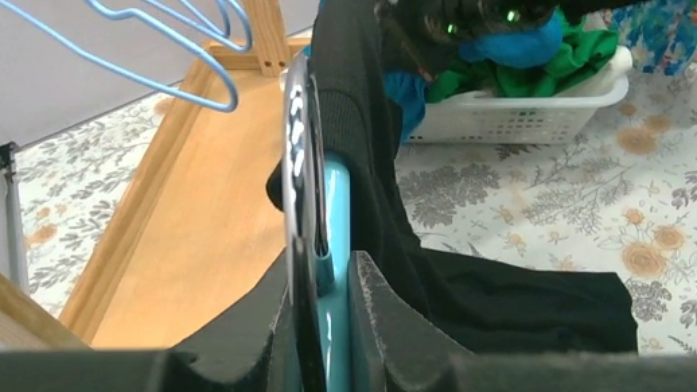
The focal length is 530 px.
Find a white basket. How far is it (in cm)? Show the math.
Position in the image: (481, 117)
Opposite edges: (432, 142), (627, 84)
Span in the image = sqrt((627 - 432)**2 + (142 - 84)**2) = 203 px
Physical span ~ 22.2 cm
Distance from the camera = focal length * physical span / span in the image = 530 * 22.2 / 203 = 58.0 cm
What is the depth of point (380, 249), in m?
0.17
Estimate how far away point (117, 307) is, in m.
0.59
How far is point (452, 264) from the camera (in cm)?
48.3
